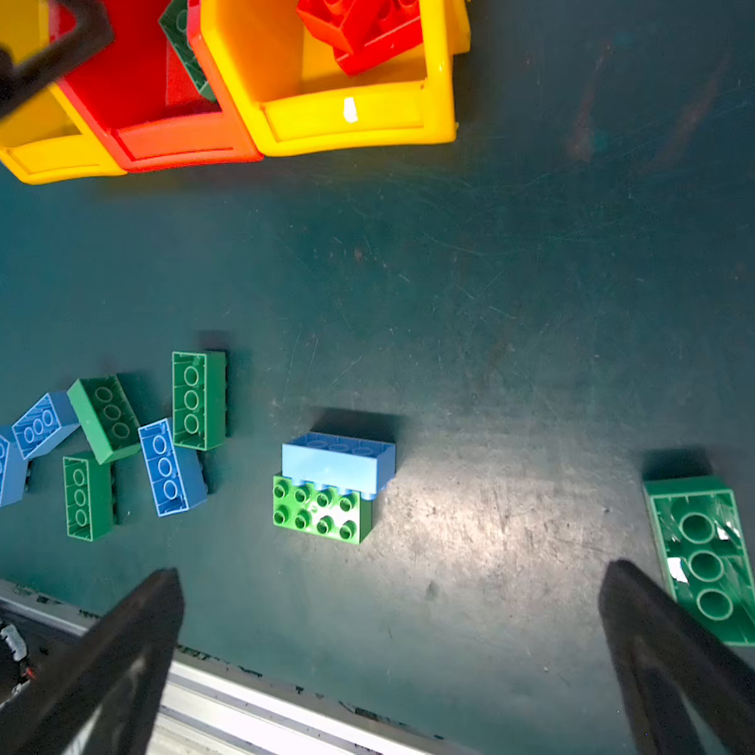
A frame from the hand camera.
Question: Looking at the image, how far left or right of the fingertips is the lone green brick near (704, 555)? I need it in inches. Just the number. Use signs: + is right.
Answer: 5.8

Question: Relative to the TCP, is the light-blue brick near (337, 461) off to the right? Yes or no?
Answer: no

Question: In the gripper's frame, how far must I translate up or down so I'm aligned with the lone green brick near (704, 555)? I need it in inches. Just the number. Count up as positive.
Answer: -2.8

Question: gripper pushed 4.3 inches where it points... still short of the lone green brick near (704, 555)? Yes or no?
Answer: no

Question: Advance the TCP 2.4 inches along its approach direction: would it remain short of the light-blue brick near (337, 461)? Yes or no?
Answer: yes

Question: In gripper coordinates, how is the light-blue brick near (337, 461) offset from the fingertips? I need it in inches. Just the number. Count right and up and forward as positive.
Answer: -0.7, -2.9, 5.1

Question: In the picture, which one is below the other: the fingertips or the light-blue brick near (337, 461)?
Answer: the fingertips

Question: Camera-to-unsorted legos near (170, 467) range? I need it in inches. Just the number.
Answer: 12.2

